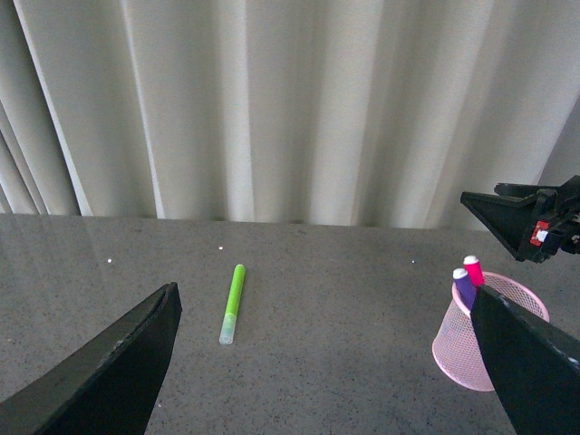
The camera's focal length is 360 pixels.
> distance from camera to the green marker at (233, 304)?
0.46m
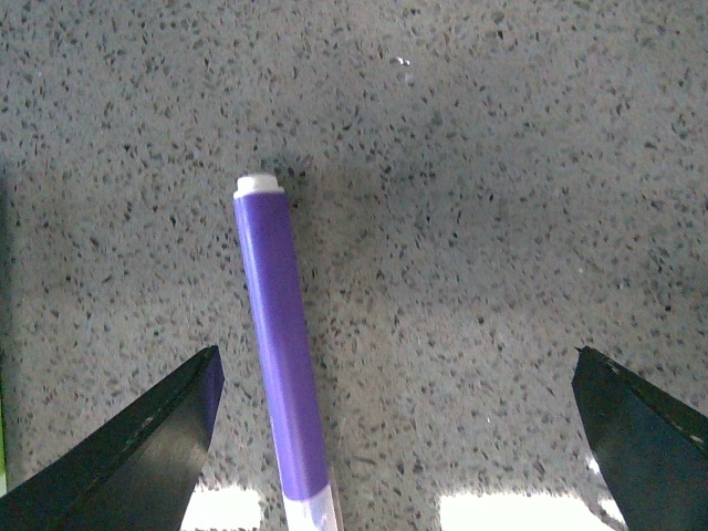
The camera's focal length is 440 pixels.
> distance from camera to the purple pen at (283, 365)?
0.13m
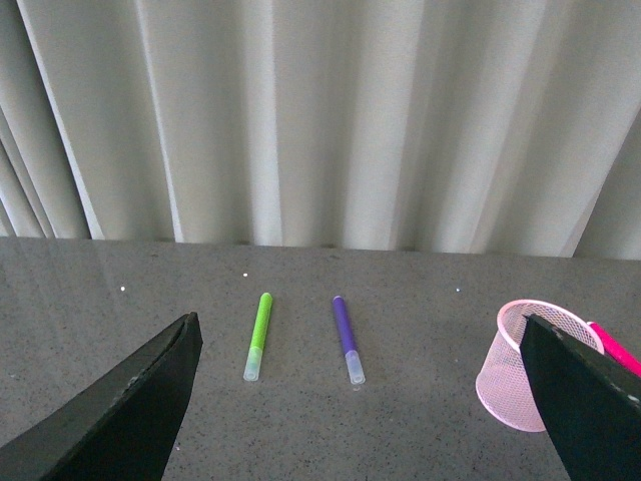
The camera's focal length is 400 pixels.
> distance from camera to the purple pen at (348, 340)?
0.47m
